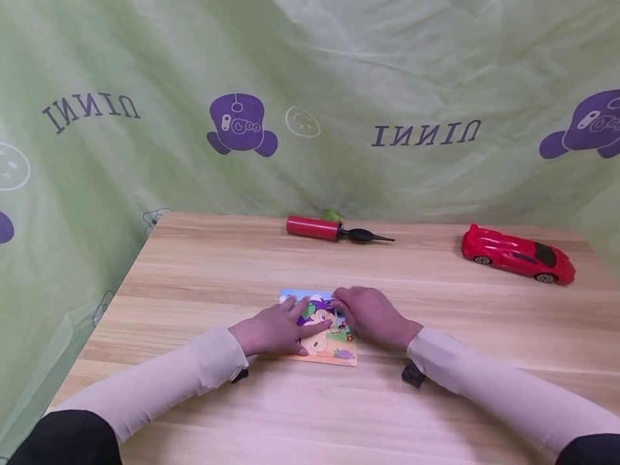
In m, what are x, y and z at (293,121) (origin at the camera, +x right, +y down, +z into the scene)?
(-0.032, -0.225, 0.552)

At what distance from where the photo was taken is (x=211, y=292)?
60.0 centimetres

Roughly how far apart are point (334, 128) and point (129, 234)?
0.552 meters

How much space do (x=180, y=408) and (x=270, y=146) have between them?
533 millimetres

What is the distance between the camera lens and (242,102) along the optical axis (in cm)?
51.8

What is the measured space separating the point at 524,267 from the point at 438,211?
19.8 cm

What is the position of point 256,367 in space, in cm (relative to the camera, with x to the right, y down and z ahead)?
(-9.1, 25.3, 50.0)

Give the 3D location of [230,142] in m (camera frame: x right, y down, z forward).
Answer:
(-0.153, -0.192, 0.567)

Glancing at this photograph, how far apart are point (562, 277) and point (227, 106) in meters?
0.727

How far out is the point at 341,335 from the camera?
21.59 inches

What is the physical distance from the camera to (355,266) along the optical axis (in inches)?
25.83

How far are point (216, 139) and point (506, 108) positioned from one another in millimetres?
498

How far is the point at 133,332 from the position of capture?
530mm

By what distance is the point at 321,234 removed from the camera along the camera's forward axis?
71.0 cm

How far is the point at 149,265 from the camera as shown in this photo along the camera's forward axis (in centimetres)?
64.6

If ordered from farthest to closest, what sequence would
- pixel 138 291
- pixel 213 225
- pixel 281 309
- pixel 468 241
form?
1. pixel 213 225
2. pixel 468 241
3. pixel 138 291
4. pixel 281 309

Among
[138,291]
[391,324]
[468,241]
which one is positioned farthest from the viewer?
[468,241]

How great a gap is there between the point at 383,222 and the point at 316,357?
0.388m

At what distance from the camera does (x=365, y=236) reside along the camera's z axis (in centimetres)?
70.3

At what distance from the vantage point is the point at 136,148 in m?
0.607

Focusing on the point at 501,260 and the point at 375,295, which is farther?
the point at 501,260

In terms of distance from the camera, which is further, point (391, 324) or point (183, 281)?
point (183, 281)

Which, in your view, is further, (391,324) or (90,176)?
(90,176)
